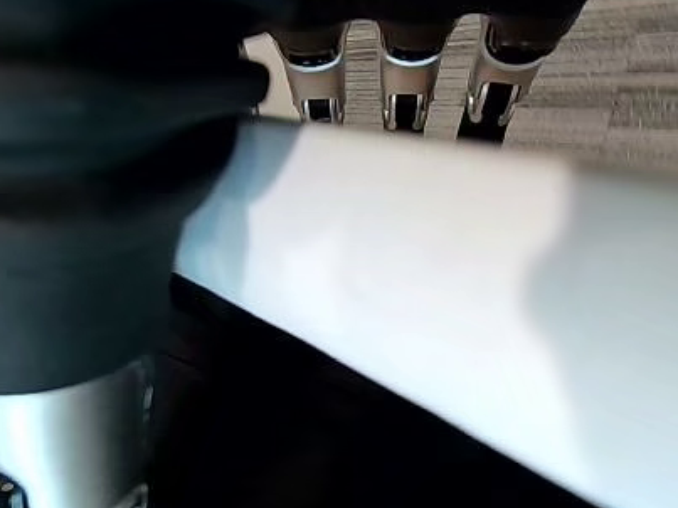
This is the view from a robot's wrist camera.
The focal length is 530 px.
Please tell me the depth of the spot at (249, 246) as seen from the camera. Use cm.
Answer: 8.5cm
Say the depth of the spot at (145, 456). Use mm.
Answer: 100mm
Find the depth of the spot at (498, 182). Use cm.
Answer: 6.6cm
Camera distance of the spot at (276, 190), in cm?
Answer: 8.3cm
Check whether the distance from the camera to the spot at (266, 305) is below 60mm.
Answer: no
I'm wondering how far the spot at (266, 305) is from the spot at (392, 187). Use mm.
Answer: 27mm
